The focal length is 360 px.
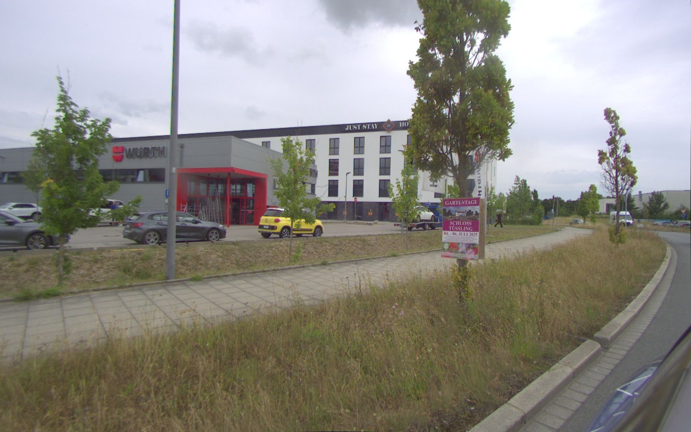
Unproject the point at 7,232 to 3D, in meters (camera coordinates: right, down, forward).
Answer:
(-11.16, 0.65, 11.96)

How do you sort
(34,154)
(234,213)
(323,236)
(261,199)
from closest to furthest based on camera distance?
1. (34,154)
2. (323,236)
3. (261,199)
4. (234,213)

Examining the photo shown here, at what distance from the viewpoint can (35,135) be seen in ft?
30.0

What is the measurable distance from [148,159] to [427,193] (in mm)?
35628

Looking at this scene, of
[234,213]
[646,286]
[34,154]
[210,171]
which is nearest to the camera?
[646,286]

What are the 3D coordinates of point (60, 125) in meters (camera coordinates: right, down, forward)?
(-7.00, -2.09, 8.93)

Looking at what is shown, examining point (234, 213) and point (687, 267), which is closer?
point (687, 267)

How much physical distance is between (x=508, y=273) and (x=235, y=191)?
27.4m

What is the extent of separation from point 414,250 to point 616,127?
984cm

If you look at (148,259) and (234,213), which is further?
(234,213)

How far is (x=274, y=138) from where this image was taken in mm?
59447

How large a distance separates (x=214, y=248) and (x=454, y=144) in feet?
39.7

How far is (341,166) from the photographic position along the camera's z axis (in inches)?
2187

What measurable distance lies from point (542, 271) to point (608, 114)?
32.8 ft

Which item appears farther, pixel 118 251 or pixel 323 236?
pixel 323 236

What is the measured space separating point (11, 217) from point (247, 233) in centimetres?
1098

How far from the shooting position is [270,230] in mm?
18850

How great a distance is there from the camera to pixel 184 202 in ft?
93.8

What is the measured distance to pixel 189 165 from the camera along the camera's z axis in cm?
2833

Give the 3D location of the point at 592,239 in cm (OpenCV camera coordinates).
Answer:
(1055, 112, 1497)

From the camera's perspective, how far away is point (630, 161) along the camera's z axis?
1355 cm

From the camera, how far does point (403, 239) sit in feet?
79.0

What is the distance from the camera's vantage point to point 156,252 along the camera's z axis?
13708 millimetres
